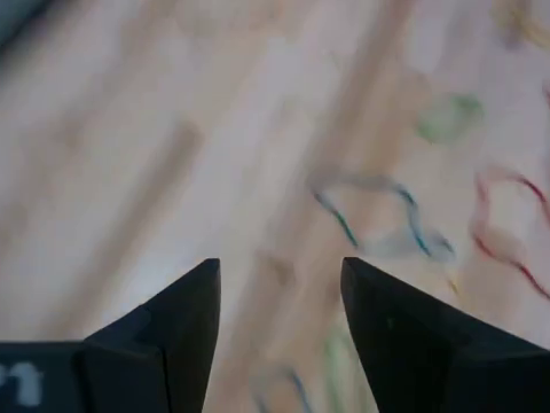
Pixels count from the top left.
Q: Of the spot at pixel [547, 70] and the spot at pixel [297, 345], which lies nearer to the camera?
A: the spot at pixel [297, 345]
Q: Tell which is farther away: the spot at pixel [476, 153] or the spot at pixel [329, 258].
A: the spot at pixel [476, 153]
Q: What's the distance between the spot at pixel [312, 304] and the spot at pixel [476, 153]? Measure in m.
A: 0.228m
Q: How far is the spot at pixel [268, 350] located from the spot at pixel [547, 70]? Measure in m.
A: 0.433m
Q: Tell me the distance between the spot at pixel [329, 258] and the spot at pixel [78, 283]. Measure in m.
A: 0.213m
